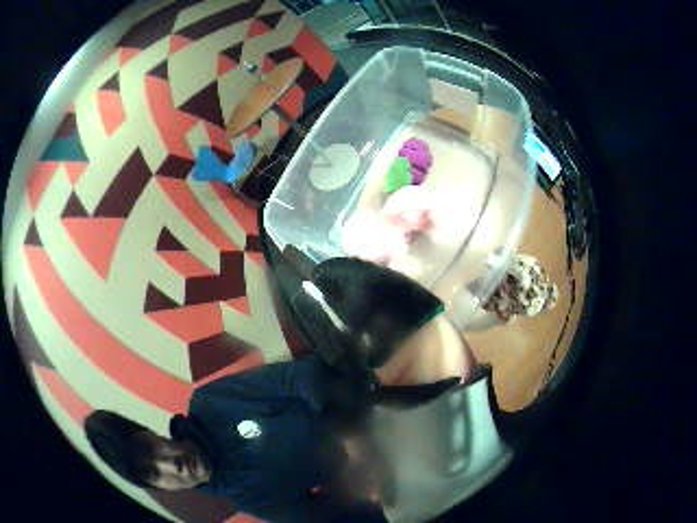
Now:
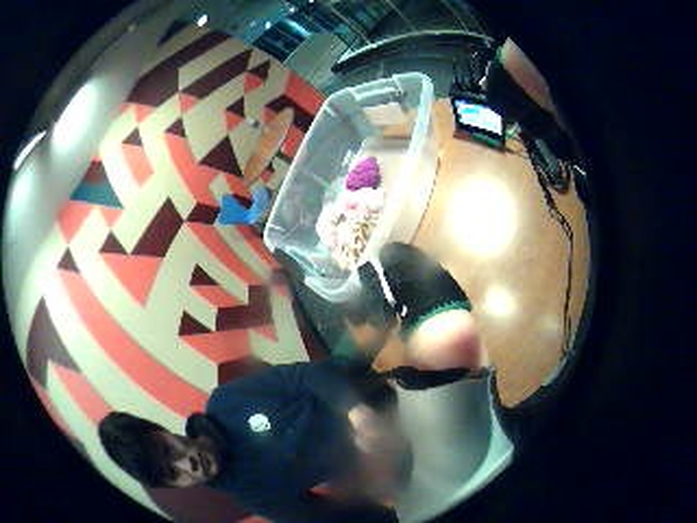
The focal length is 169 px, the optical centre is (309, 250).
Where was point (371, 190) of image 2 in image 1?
[417, 181]
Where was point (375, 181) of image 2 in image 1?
[425, 172]
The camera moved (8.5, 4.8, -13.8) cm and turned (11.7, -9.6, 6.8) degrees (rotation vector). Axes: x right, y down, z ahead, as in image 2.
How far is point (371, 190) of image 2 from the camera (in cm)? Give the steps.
Match in image 1: (417, 181)
Lens distortion: too large to triangulate
Depth ≈ 38.5 cm
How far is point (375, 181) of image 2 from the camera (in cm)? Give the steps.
Match in image 1: (425, 172)
Lens distortion: too large to triangulate
Depth ≈ 39.7 cm
